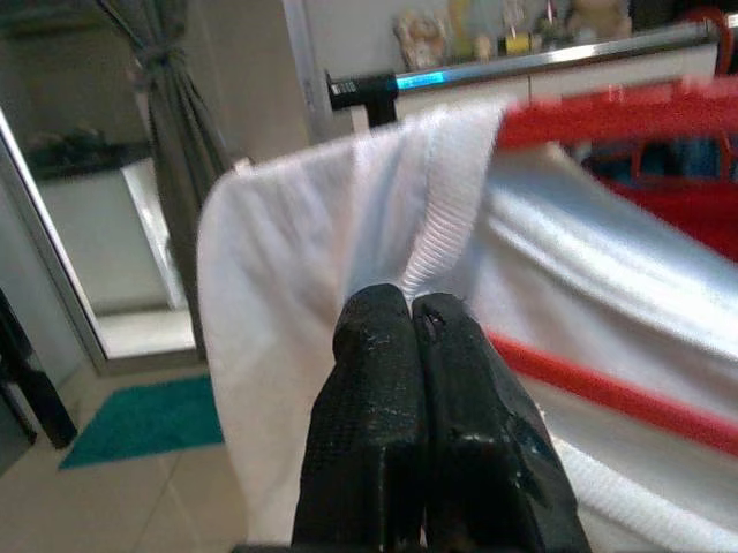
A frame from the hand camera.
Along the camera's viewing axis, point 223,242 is 13.3 centimeters out.
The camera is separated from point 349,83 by 39.4 centimeters.
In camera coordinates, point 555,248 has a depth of 9.9 centimeters.
